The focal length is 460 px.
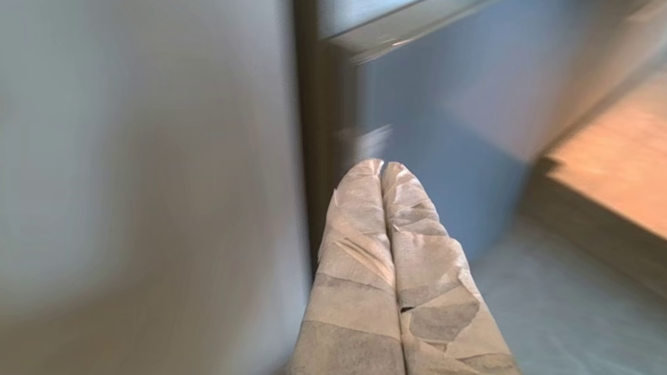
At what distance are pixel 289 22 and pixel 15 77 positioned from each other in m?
0.26

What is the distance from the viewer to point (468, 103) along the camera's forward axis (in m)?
0.71

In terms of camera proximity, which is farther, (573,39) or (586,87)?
(586,87)

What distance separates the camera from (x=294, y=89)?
0.55m

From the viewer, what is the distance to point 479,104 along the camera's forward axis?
0.74m

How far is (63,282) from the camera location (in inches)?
18.23

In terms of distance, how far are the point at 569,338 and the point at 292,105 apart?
94.0 centimetres

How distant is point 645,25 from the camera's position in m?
1.47

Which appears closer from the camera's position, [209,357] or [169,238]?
[169,238]

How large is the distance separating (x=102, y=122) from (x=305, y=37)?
0.24 meters

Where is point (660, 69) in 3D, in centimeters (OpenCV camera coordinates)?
(132.9, -48.3, 191.3)

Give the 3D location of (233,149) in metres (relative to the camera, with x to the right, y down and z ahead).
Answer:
(-0.115, -0.043, 0.532)

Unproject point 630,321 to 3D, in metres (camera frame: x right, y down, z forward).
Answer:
(0.729, 0.332, 1.138)

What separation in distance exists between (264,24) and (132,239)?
26.2 centimetres

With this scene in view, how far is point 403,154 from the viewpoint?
2.128 ft

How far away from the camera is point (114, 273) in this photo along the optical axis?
502mm

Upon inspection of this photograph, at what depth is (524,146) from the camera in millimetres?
1013

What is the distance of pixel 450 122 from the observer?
697 millimetres

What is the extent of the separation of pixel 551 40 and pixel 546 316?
2.234 feet

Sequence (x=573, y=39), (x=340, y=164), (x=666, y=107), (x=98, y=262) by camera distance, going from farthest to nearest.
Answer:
(x=666, y=107)
(x=573, y=39)
(x=340, y=164)
(x=98, y=262)

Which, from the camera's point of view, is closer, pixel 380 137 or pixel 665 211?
pixel 380 137

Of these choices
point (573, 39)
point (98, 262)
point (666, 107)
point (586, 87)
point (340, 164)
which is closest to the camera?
point (98, 262)

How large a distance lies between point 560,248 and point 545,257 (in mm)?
59
